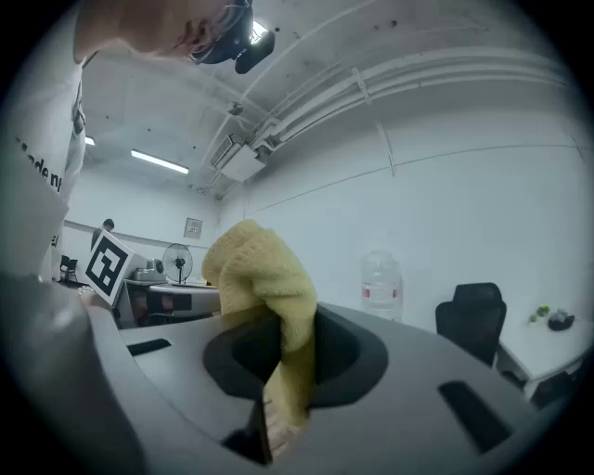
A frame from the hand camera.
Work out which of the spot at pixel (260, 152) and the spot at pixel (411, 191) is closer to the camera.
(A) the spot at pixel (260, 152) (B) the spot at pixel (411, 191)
B

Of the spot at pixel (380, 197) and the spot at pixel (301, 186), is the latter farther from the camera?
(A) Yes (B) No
A

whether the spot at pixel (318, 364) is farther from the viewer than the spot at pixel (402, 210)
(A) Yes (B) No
B

